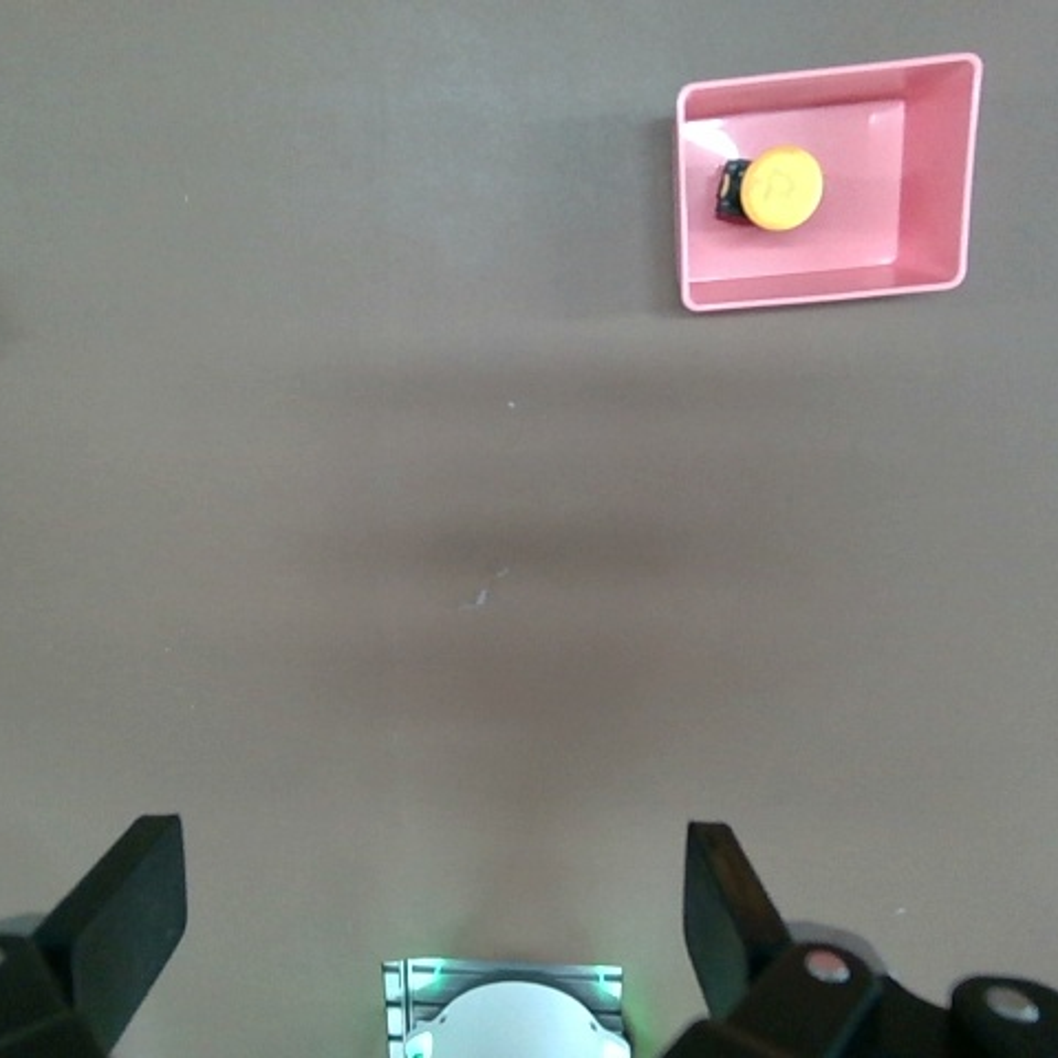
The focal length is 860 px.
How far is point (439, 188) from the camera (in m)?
0.499
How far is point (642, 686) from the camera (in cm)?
60.5
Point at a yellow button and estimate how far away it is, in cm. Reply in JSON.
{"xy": [781, 197], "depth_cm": 41.5}
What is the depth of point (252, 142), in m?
0.495
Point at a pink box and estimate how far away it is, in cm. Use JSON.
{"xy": [887, 126], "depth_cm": 47.7}
